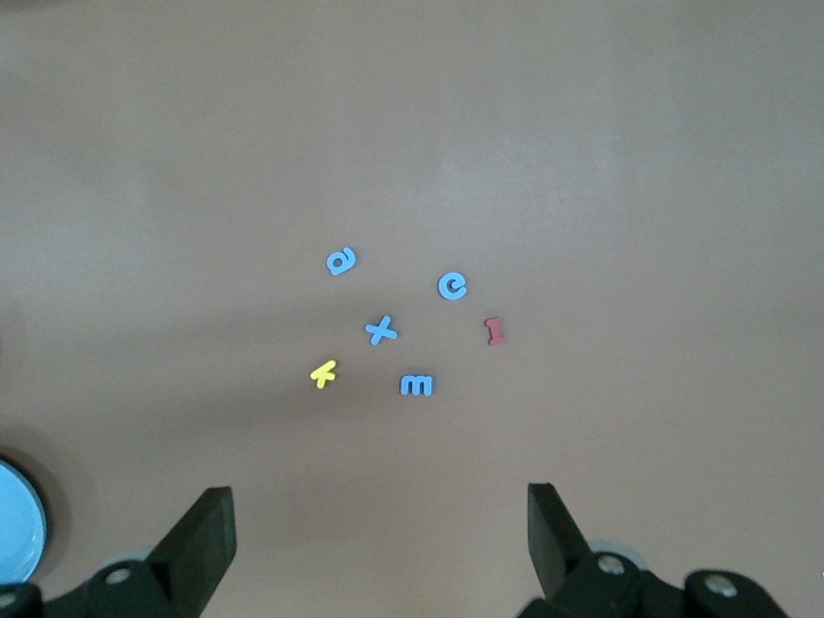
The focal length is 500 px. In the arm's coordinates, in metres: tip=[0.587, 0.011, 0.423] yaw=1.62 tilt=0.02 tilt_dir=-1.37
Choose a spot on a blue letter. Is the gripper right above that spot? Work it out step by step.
Blue letter: at (413, 385)
Going straight down, the gripper lands at: (410, 318)
Offset right in the image ≈ 0.003 m
Offset up in the image ≈ -0.081 m
Image right, in the arm's axes = (cos(yaw), sin(yaw)) = (cos(1.62), sin(1.62)) = (-0.049, 0.999)
Image up, in the arm's axes = (-sin(yaw), cos(yaw)) = (-0.999, -0.049)
Move = offset right × image right + offset up × image up = 0.003 × (-0.049, 0.999) + (-0.081) × (-0.999, -0.049) = (0.081, 0.007) m
Target = tip + move = (0.587, 0.011) + (0.081, 0.007) = (0.668, 0.018) m
Length of the move = √(0.081² + 0.007²) = 0.081 m
Lined up (within 0.02 m)? 0.081 ≥ 0.02, so no
